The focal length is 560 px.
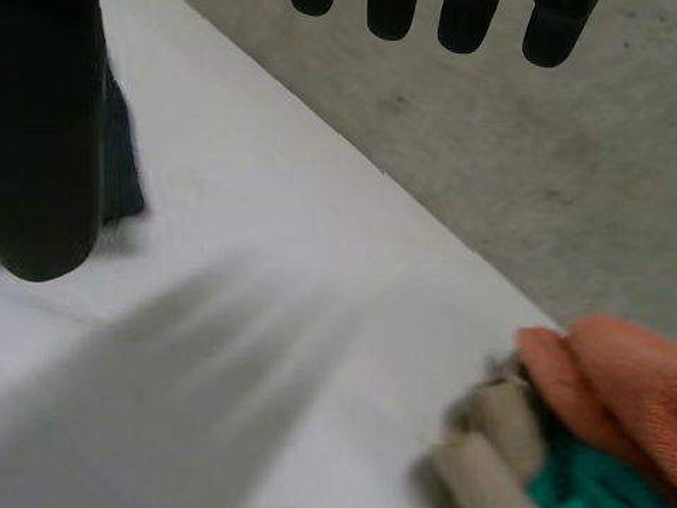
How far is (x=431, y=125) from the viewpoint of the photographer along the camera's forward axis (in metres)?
0.654

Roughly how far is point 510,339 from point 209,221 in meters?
0.317

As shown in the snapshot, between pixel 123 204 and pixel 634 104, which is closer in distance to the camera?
pixel 123 204

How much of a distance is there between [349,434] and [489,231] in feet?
1.431

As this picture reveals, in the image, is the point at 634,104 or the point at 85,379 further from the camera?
the point at 634,104

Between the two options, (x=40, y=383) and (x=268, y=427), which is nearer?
(x=40, y=383)

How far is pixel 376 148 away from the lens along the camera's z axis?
682mm

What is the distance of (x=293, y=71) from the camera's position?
686mm

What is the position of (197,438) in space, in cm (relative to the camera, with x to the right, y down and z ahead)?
(-5.8, 7.5, 22.4)

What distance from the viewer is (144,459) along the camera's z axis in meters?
0.202

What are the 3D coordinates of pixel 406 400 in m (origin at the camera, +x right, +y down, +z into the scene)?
(0.040, 0.087, 0.340)

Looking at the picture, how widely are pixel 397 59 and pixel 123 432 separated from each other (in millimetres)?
549

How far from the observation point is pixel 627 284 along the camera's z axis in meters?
0.639

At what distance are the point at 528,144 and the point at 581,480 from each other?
0.439 meters

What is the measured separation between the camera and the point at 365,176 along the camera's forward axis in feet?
2.054

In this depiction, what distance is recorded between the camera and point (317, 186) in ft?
1.660

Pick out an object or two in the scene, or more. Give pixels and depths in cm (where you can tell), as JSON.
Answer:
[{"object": "orange cloth", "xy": [646, 393], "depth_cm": 26.1}, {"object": "dark garment", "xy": [123, 169]}, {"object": "teal cloth", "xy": [604, 507], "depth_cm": 25.4}, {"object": "beige cloth", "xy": [491, 477], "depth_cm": 24.9}]

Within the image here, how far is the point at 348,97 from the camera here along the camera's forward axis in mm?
674
